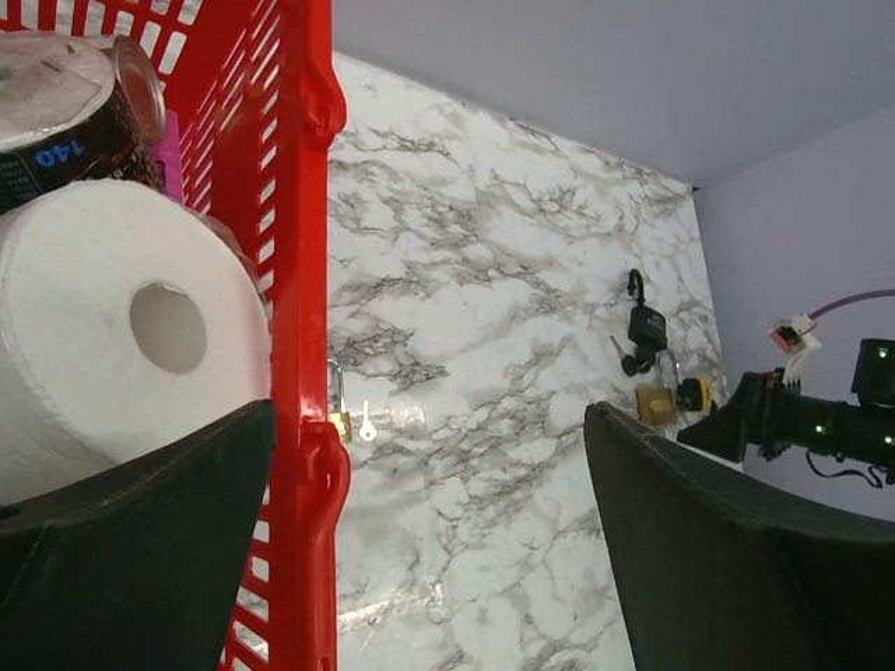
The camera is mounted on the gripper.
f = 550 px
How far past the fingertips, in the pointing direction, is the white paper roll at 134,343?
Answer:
1.3 in
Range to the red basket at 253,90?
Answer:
11.7 in
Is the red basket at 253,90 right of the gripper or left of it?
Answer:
left
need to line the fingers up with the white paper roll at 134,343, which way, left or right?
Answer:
left
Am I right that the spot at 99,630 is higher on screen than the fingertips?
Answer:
no
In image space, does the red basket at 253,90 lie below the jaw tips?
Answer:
no
